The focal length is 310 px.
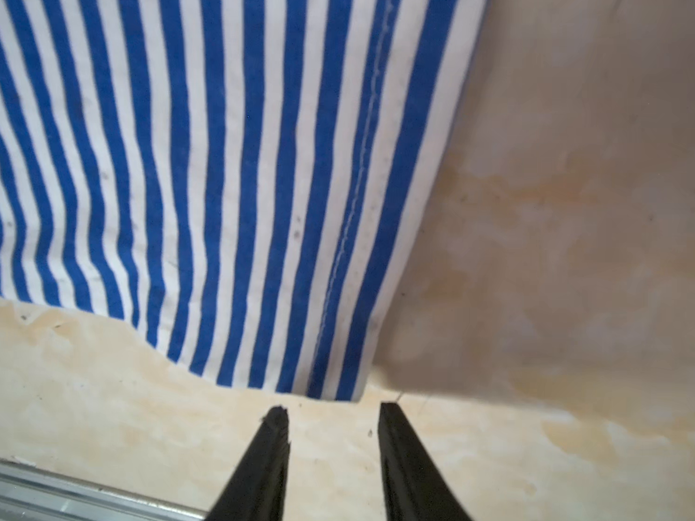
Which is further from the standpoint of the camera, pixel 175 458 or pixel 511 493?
pixel 175 458

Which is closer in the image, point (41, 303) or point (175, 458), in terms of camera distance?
point (41, 303)

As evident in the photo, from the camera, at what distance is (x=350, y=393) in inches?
4.01

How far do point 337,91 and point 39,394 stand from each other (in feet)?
0.587

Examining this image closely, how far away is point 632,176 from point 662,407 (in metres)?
0.068

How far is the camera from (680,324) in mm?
81

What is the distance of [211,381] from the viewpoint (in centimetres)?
10.7

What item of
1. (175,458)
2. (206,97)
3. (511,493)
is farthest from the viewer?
(175,458)

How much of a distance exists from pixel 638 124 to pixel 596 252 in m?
0.026

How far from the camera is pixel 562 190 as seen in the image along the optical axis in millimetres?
70

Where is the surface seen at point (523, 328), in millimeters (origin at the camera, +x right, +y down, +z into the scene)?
(47, 17, 88)

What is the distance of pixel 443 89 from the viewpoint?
0.209 feet

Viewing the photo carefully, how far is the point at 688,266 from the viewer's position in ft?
0.245

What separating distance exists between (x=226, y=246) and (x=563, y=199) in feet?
0.268

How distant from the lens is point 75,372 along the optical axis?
125 millimetres

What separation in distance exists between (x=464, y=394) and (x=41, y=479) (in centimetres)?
23.8

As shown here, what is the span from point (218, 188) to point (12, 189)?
6.0cm

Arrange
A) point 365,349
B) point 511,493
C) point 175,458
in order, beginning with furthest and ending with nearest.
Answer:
point 175,458, point 511,493, point 365,349

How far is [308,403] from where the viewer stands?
11.4 centimetres

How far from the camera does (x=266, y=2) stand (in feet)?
0.193

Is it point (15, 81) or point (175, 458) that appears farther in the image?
point (175, 458)

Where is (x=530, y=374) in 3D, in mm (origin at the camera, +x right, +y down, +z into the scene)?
(52, 31, 94)

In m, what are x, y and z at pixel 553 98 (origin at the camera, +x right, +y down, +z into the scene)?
(0.040, -0.029, 0.062)
